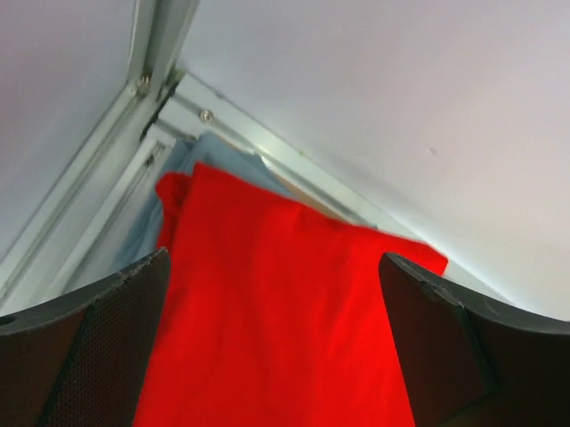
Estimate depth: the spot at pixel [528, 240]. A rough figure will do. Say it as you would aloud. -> thirty-one centimetres
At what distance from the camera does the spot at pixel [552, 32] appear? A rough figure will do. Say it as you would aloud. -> fifteen centimetres
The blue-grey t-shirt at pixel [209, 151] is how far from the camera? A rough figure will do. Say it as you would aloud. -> twenty-eight centimetres
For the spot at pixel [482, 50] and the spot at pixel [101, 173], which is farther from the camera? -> the spot at pixel [101, 173]
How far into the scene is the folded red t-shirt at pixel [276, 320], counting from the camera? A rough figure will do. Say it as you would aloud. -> twenty-seven centimetres
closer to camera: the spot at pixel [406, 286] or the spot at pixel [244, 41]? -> the spot at pixel [406, 286]
